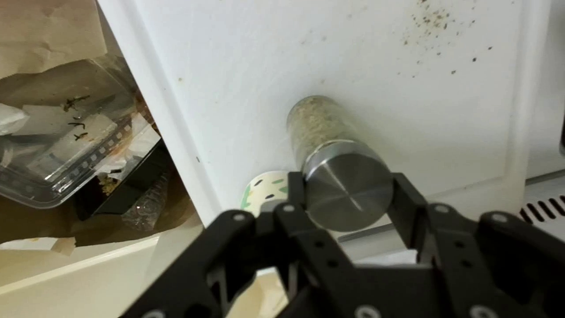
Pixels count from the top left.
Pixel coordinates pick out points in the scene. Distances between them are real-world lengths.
Query: How far from point 343,73 is point 351,248? A rough figure will do.
Result: about 17 centimetres
Query: Please report the distance between the lens and point 373,280. A rough figure will do.
Result: about 9 centimetres
Query: Estimate depth: point 265,113. A rough figure will do.
Result: about 24 centimetres
